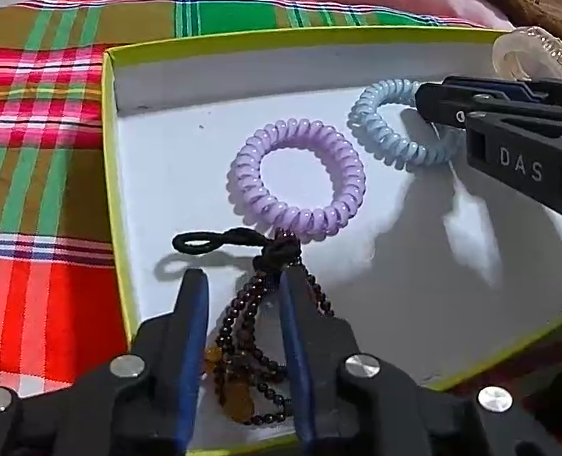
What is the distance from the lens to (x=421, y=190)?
184 mm

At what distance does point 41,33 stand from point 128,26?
5.0 centimetres

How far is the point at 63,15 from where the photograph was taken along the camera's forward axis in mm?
208

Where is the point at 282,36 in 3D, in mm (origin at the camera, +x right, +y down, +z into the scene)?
(1, -83, 180)

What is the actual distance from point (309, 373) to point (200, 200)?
98mm

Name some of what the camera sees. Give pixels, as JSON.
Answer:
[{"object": "bead bracelet", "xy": [248, 356]}]

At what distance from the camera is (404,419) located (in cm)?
6.8

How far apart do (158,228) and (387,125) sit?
11.2cm

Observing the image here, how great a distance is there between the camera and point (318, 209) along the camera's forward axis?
0.160 meters

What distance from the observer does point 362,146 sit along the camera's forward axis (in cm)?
19.1

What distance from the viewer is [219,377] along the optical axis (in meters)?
0.128

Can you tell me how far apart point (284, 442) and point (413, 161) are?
13.4 centimetres

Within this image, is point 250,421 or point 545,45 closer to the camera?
point 250,421

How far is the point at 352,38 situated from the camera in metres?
0.192

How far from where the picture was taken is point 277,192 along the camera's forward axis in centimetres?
17.1

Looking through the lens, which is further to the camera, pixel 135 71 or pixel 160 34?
pixel 160 34

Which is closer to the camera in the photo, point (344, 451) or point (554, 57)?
point (344, 451)

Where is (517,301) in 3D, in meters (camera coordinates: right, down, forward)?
(0.098, 0.033, 0.163)
